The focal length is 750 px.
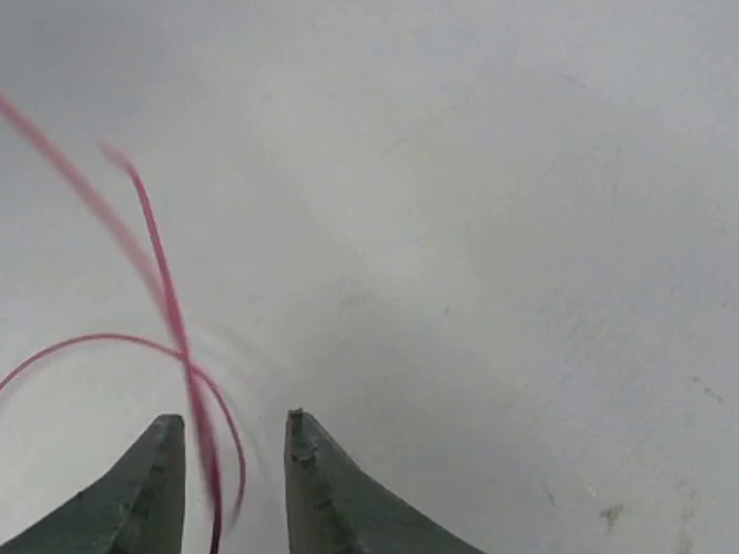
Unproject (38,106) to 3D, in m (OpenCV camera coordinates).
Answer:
(-0.101, -0.053, 0.220)

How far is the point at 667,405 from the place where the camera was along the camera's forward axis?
0.599 ft

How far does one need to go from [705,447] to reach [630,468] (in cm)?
1.7

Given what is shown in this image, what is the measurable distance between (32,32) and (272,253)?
11.2cm

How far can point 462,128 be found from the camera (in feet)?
0.688

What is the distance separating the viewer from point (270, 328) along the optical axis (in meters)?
0.192

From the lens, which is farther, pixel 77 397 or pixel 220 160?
pixel 220 160

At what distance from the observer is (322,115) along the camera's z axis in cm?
21.3

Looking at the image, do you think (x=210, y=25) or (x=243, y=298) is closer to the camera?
(x=243, y=298)

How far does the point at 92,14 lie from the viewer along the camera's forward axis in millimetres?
230

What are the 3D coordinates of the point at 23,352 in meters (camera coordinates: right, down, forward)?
(-0.095, 0.020, 0.192)

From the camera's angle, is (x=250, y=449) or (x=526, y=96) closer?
(x=250, y=449)

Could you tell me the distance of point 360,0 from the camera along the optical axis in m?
0.226

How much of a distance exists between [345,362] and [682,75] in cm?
11.5

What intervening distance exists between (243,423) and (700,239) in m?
0.119

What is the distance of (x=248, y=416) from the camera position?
0.184m

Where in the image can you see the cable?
(106, 212)

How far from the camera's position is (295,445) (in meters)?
0.126
